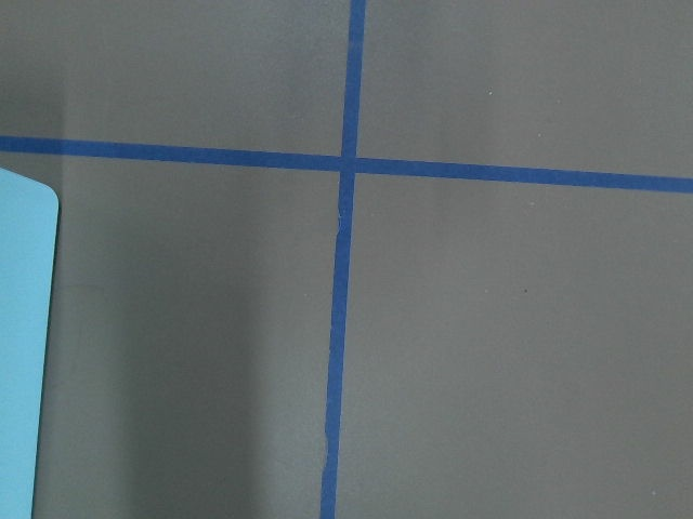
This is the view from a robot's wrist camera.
Distance of the spot at column 412, row 121 relative to the spot at column 497, row 231?
a. 19.4 cm b. 13.8 cm c. 7.0 cm d. 9.8 cm
Answer: d
Guess how far the spot at column 180, row 221 is from the lens.
a. 34.2 cm b. 77.7 cm c. 51.5 cm
Answer: a
What depth does the camera see the spot at column 577, row 410 at?
a. 35.9 cm b. 144.8 cm c. 72.1 cm d. 290.9 cm
Answer: a
Camera distance of the spot at column 638, row 374?
a. 75.6 cm b. 36.0 cm
Answer: b
Check: the spot at column 497, row 231 nearer than 15 cm to camera?
a. No b. Yes
Answer: a
distance the spot at column 577, row 410 and the spot at column 638, row 374
a. 1.1 cm b. 2.4 cm c. 5.1 cm d. 0.5 cm
Answer: c
Camera-to-spot at column 412, row 121 range?
a. 49.6 cm b. 34.8 cm
Answer: b
